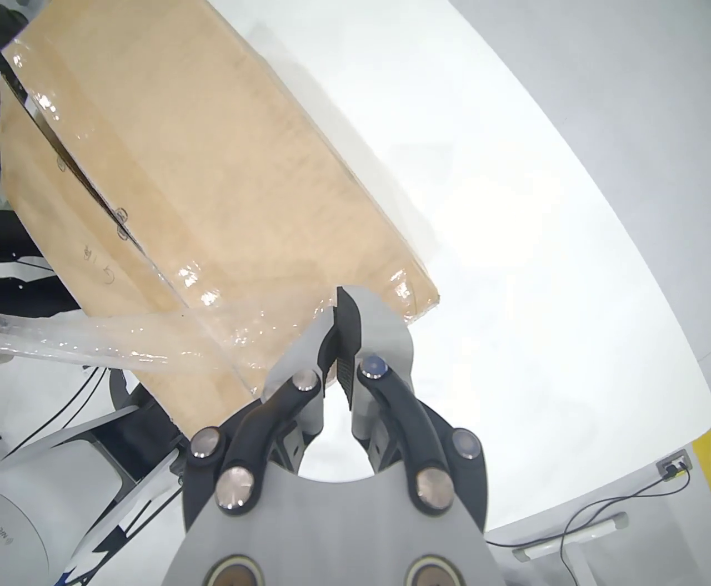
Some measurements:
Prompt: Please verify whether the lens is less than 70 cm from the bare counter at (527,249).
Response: yes

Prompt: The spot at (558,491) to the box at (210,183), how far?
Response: 51.4 cm

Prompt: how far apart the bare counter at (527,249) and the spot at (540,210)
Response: 4.1 cm

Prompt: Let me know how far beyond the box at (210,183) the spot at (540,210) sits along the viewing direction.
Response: 10.9 cm

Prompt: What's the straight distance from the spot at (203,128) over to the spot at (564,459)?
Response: 49.5 cm

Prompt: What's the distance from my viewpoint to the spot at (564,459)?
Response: 31.4 cm

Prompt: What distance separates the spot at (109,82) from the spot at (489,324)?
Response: 37.6 cm

